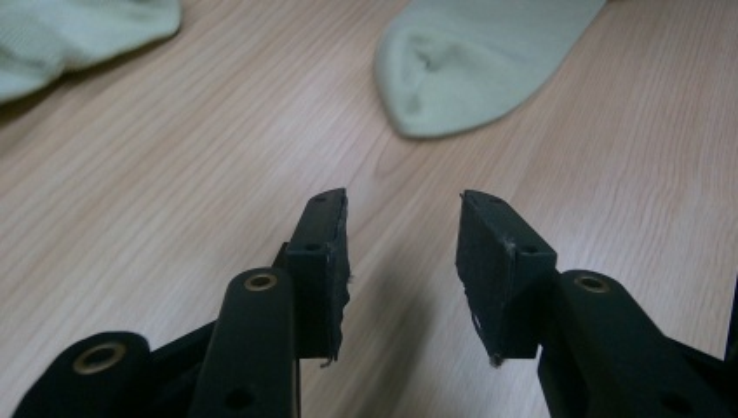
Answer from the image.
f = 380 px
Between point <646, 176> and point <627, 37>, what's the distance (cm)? ~8.5 cm
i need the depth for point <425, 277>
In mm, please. Roughly 126 mm.
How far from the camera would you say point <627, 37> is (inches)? 7.4 in from the camera.
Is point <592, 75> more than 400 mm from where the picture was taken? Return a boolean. false
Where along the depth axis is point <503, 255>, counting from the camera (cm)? Estimated at 7.4 cm.
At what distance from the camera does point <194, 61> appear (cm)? Estimated at 16.8 cm.
